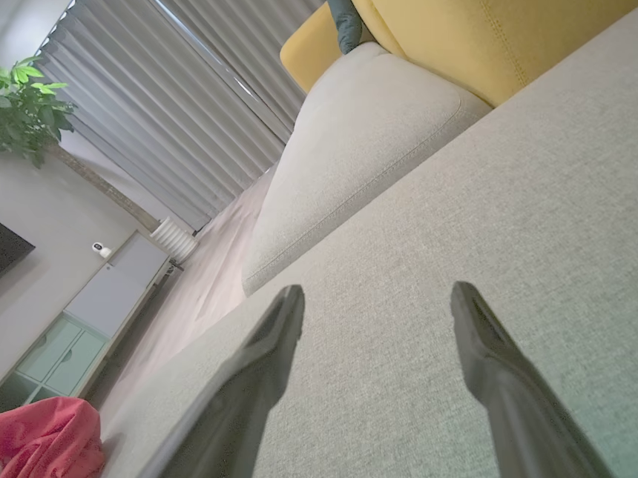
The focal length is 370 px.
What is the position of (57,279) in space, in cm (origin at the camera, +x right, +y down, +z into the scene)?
(-185.1, 29.2, 283.0)

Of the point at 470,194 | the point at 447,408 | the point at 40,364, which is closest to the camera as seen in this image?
the point at 447,408

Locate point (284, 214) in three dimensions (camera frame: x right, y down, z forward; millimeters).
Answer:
(-65, -46, 728)

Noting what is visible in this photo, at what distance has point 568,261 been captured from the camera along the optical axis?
166 mm

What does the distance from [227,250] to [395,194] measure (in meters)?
2.448

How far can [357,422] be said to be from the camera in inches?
7.73

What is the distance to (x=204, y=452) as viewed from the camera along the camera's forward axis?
0.203ft

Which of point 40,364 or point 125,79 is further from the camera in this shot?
point 125,79

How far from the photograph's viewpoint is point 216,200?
425.0 cm

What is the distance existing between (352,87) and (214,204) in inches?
131.44

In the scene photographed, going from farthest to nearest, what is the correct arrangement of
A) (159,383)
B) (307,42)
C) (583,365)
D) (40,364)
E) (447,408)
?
(307,42), (40,364), (159,383), (447,408), (583,365)

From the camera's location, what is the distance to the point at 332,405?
218mm

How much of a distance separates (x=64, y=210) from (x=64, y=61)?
145.7 centimetres

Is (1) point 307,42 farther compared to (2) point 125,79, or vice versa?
(2) point 125,79

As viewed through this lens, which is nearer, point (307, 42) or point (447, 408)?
point (447, 408)

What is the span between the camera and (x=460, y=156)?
0.332 metres

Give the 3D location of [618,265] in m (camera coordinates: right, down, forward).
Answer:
(0.135, 0.011, 0.146)

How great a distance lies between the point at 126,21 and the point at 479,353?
422.3cm

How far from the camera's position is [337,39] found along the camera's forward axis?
8.115ft

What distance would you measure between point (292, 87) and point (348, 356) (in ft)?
12.179

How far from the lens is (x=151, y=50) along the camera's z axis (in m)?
3.558

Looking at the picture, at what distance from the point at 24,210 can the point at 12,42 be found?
1708 millimetres

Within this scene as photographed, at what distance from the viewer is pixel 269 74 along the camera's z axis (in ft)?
11.745
